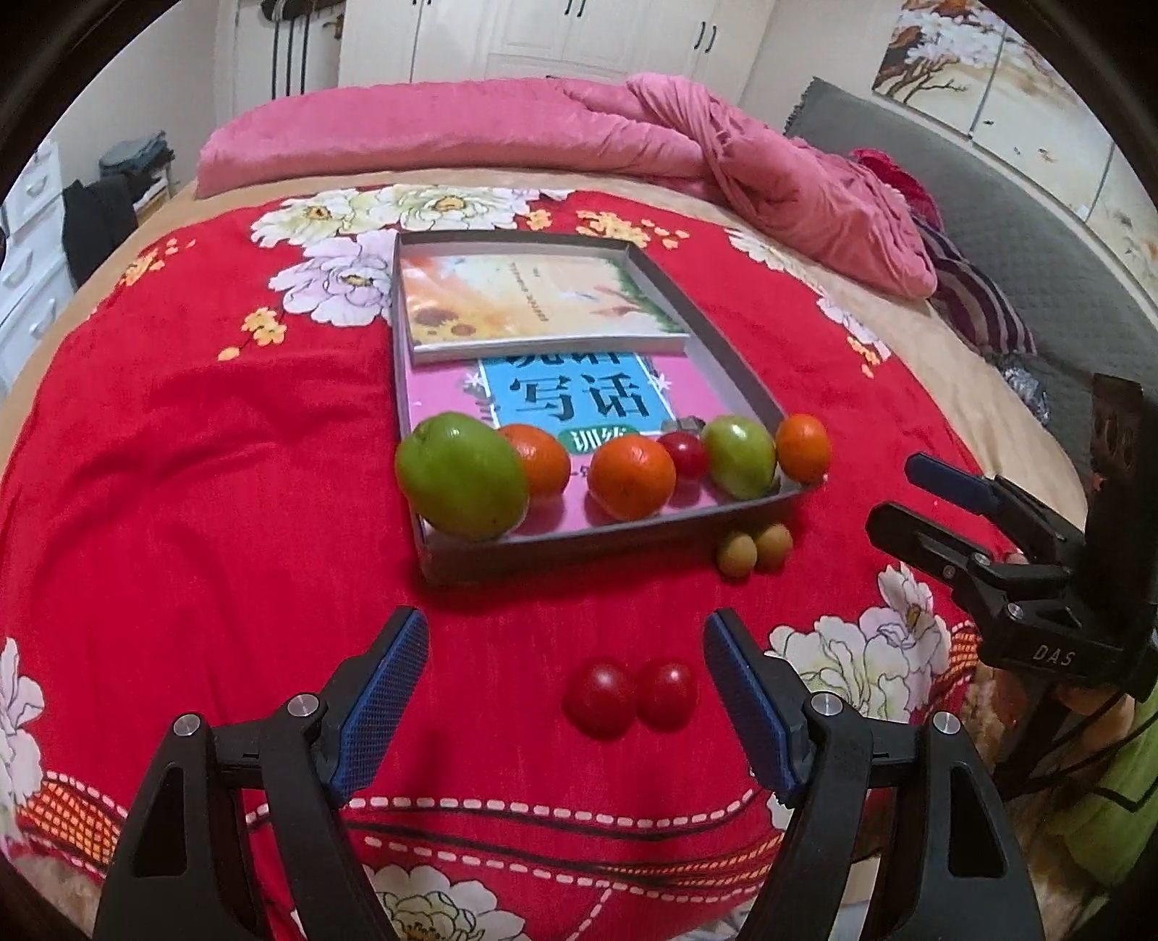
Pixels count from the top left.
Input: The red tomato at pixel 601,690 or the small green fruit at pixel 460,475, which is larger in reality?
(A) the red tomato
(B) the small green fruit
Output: B
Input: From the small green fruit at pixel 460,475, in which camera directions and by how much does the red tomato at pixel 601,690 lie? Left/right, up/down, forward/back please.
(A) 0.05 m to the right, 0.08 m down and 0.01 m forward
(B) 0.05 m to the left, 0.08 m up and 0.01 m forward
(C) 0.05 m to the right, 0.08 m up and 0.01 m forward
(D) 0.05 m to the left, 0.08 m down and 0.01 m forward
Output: A
